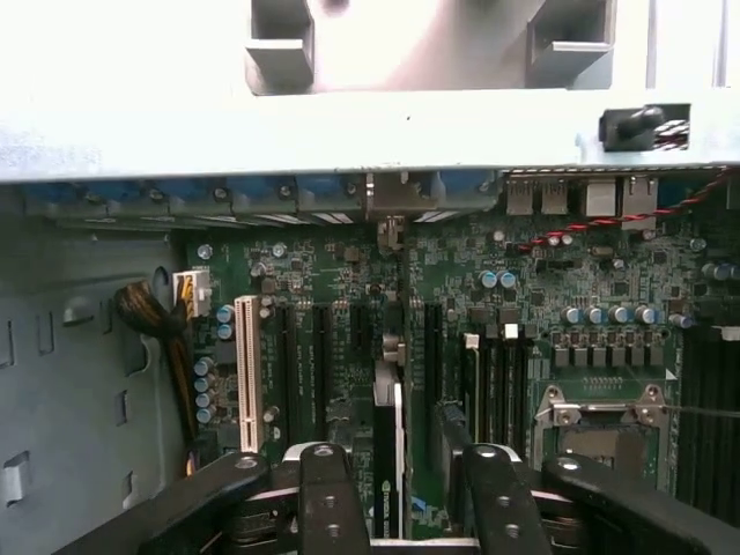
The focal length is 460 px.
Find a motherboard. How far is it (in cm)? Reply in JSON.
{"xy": [523, 324], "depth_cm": 24.1}
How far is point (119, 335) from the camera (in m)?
0.199
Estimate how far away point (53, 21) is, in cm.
26.0
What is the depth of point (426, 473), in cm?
26.1
